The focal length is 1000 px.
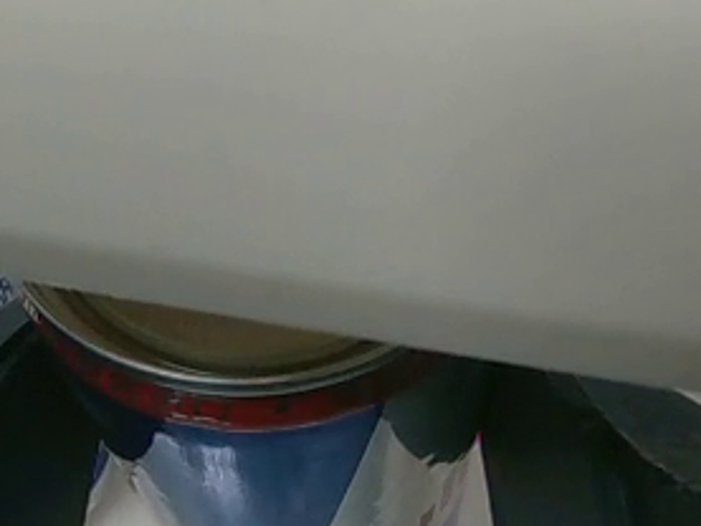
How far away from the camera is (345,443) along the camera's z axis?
0.332 ft

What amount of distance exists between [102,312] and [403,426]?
32 mm

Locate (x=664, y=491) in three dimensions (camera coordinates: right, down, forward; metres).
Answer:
(0.021, 0.015, 0.070)

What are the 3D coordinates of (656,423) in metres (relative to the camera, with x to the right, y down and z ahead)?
(0.026, 0.014, 0.088)

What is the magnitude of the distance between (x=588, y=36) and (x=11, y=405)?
79 mm

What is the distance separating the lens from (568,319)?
55 millimetres

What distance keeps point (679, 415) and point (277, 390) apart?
0.036 meters

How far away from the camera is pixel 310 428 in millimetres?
97

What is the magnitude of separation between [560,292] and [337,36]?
0.019 meters

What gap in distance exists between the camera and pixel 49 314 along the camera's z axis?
0.308ft

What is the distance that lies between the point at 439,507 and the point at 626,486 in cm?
6.0

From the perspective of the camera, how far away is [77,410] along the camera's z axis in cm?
12.6

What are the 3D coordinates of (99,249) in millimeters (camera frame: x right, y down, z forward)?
(-15, -1, 58)

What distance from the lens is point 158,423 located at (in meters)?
0.099

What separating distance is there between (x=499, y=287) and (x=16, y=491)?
0.070m

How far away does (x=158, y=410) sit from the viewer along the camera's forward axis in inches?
3.82

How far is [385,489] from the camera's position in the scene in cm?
11.4

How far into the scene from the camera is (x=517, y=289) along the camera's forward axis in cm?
5.3
